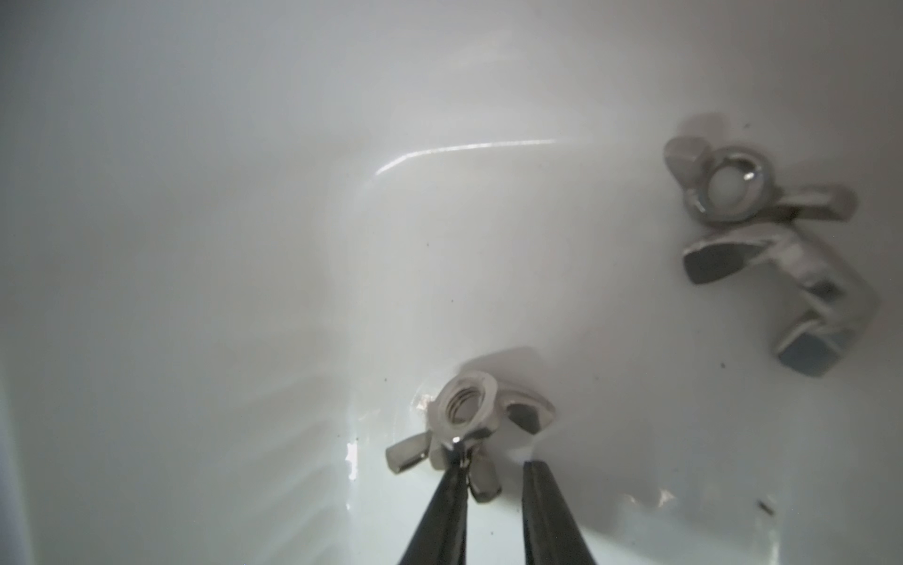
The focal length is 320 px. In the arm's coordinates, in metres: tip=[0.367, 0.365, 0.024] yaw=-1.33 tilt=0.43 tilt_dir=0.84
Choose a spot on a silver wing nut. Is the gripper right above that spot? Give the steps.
Silver wing nut: pixel (464, 420)
Spot straight below the gripper: (475, 472)
Gap right in the image ≈ -0.004 m
Gap up in the image ≈ 0.013 m
Image right, in the arm's axes = (cos(yaw), sin(yaw)) = (cos(-1.33), sin(-1.33)) = (0.238, -0.971)
Image up, in the arm's axes = (-sin(yaw), cos(yaw)) = (0.971, 0.238)
Move = gap right × image right + gap up × image up = -0.004 × (0.238, -0.971) + 0.013 × (0.971, 0.238) = (0.012, 0.007) m
Target = tip + move = (0.367, 0.365) + (0.012, 0.007) = (0.379, 0.372) m
Length of the move = √(0.012² + 0.007²) = 0.014 m
Lined up (within 0.02 m)? 0.014 < 0.02, so yes
